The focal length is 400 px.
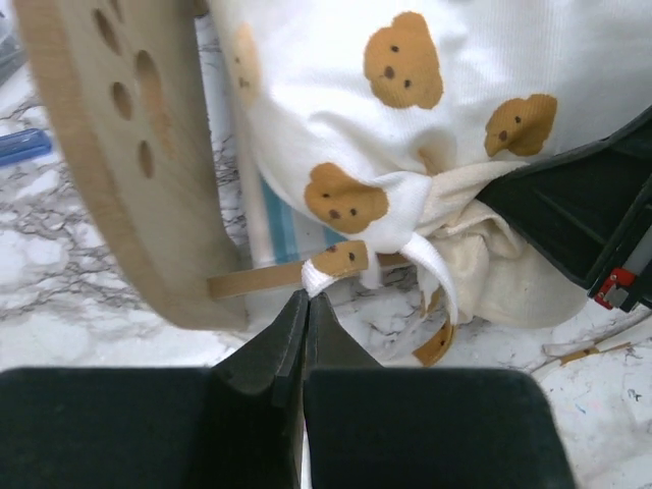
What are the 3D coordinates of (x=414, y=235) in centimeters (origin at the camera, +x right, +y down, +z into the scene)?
(4.1, -0.7, 19.4)

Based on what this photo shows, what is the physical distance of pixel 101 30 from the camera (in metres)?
0.136

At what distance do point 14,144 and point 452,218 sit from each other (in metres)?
0.382

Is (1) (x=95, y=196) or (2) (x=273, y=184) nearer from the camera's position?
(1) (x=95, y=196)

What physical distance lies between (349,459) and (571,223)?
18.8 cm

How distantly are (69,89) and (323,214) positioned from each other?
0.107 meters

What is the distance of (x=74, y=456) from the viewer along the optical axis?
29mm

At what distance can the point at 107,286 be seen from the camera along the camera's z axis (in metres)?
0.343

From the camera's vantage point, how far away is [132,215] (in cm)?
13.5

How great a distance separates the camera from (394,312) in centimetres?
34.6

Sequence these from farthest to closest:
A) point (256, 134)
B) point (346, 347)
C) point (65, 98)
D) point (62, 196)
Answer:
point (62, 196) → point (256, 134) → point (65, 98) → point (346, 347)

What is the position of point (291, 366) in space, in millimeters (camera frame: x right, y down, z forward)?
(-8, 23, 80)

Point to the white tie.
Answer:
(318, 276)

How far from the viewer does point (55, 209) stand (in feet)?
1.167

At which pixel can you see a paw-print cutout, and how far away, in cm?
(127, 97), 15.0 cm

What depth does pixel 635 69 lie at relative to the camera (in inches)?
6.98

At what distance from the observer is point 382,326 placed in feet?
1.126

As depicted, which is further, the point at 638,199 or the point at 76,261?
the point at 76,261

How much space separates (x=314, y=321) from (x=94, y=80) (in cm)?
10.2
